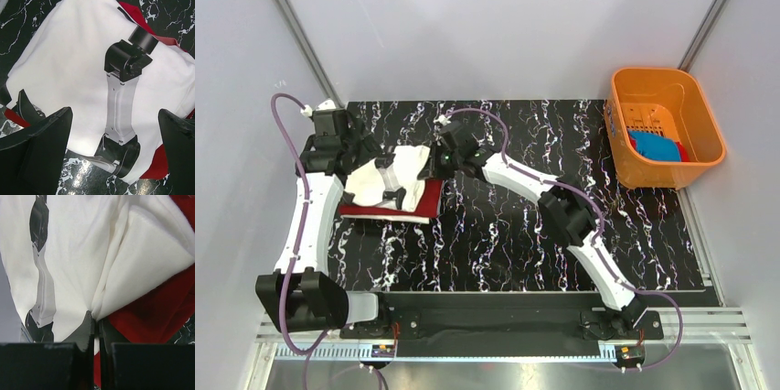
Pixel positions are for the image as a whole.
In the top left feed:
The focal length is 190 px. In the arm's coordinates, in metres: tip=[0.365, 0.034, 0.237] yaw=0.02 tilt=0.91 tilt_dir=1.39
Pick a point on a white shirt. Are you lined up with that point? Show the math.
White shirt: at (69, 54)
Going straight down, the gripper lands at: (96, 104)
Offset right in the picture ≈ -0.038 m
Offset up in the picture ≈ 0.066 m
Picture right, in the arm's axes = (cos(yaw), sin(yaw)) = (cos(0.02), sin(0.02)) = (1.000, 0.020)
Picture up, in the arm's axes = (-sin(yaw), cos(yaw)) = (-0.020, 1.000)
Move = offset right · picture right + offset up · picture up = -0.038 · (1.000, 0.020) + 0.066 · (-0.020, 1.000) = (-0.039, 0.065) m
Target = tip + move = (0.365, 0.034) + (-0.039, 0.065) = (0.326, 0.099) m
Length of the move = √((-0.039)² + 0.065²) = 0.076 m
Lined up (within 0.02 m)? 0.076 ≥ 0.02, so no
